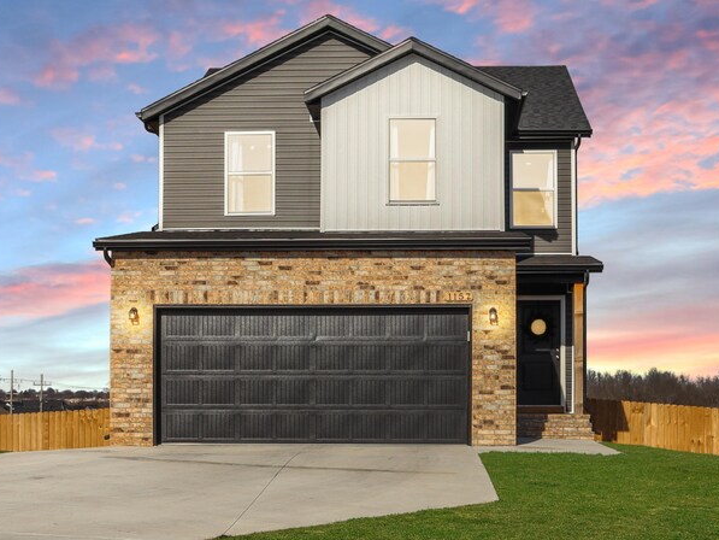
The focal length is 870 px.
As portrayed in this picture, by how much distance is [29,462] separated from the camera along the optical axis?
15.5 m

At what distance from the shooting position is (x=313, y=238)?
17181mm

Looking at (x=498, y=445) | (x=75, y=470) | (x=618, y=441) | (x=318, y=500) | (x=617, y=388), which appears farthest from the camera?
(x=617, y=388)

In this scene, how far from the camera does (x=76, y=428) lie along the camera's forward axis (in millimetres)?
19809

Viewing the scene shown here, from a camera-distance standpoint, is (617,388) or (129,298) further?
(617,388)

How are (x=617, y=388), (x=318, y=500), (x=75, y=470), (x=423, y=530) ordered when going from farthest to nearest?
(x=617, y=388)
(x=75, y=470)
(x=318, y=500)
(x=423, y=530)

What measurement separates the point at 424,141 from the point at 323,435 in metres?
6.37

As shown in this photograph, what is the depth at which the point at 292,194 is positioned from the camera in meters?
19.2

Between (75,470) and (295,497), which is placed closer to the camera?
(295,497)

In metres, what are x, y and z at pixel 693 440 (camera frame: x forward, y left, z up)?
(21.40, -8.25, -4.21)

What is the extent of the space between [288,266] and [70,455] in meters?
5.41

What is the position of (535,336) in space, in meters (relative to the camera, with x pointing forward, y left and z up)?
(21.48, -4.36, -1.66)

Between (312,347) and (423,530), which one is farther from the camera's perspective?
(312,347)

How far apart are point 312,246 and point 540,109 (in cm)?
797

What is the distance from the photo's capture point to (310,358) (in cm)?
1734

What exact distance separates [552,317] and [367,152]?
267 inches

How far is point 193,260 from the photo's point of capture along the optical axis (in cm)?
1742

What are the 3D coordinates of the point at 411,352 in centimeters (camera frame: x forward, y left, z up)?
(1726, -103, -164)

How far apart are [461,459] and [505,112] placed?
7.46 meters

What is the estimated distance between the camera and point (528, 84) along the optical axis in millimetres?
23585

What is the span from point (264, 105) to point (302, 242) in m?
4.34

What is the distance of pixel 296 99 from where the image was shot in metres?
19.8

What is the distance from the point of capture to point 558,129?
2061cm
